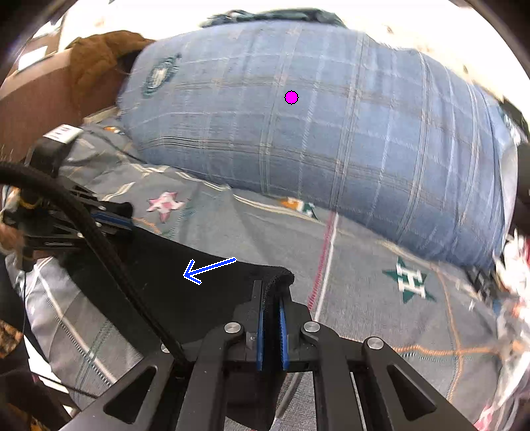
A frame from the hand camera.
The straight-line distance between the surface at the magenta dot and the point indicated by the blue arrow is 15.4 in.
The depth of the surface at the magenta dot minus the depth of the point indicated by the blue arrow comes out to 7.1 in.
